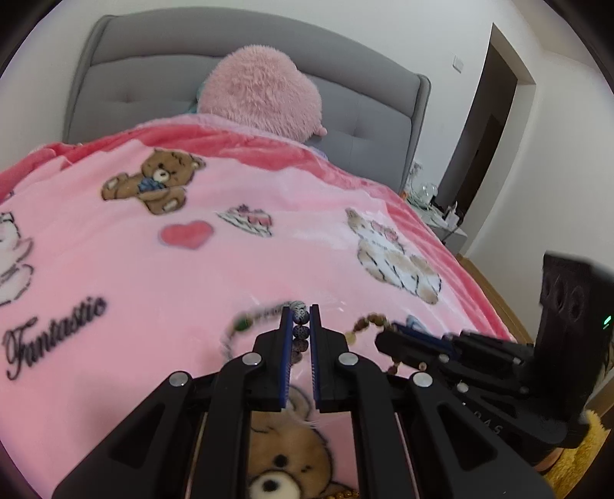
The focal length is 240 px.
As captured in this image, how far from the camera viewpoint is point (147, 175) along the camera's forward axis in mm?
376

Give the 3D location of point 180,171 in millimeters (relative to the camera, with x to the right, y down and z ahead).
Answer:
(-255, -179, 415)

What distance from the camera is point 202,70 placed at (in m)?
0.56

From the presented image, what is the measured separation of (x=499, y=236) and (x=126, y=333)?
8.115 feet

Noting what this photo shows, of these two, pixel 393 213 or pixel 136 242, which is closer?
pixel 136 242

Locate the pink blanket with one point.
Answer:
(134,269)

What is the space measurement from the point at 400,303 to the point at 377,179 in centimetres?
74.3

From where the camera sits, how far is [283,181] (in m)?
0.50

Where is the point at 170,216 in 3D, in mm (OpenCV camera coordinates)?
(-207, -66, 323)

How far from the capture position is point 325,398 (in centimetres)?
6.4

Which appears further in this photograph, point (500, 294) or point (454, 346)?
point (500, 294)

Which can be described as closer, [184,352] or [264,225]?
[184,352]

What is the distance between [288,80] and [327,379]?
2.504 feet

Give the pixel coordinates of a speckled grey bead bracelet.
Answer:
(300, 332)

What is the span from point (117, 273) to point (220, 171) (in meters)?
0.32

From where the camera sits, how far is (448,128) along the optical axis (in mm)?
1045

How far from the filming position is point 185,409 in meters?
0.06

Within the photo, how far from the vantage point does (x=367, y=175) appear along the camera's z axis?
2.968ft

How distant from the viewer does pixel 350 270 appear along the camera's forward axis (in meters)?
0.35
